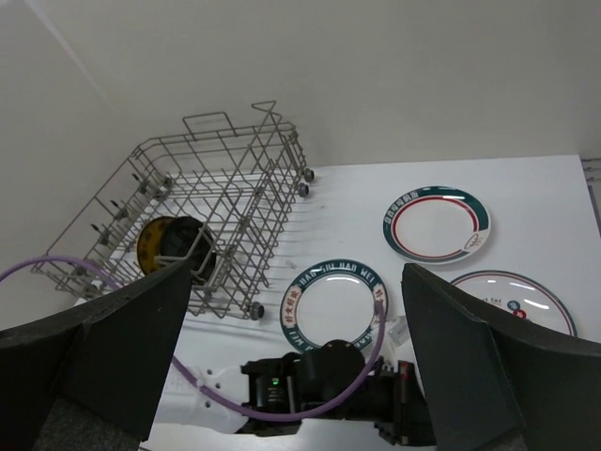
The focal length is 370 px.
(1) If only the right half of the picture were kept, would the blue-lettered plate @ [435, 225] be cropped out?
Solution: no
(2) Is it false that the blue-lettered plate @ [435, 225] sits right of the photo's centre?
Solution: no
